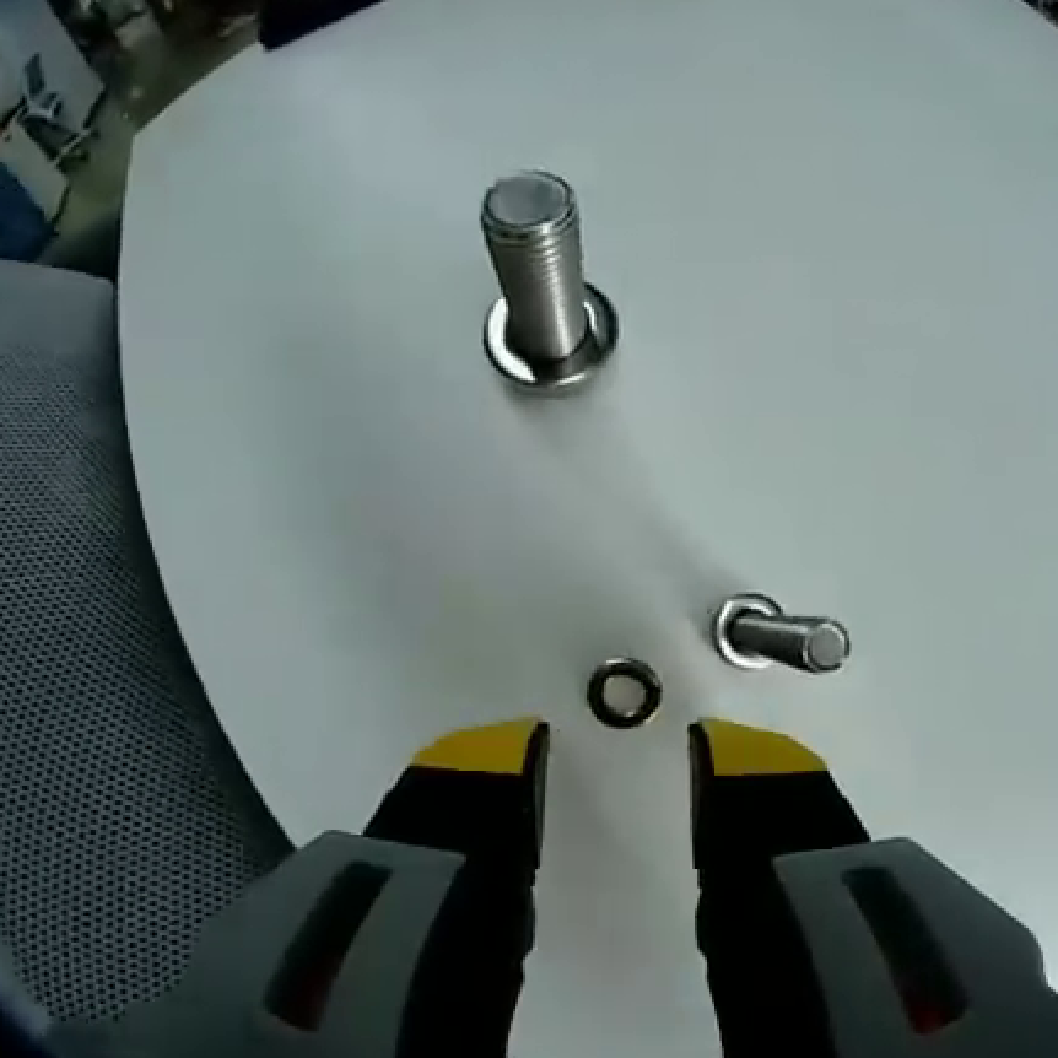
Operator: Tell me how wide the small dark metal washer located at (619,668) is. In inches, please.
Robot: around 0.8 in
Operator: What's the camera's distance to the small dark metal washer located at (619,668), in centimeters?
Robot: around 13.3 cm
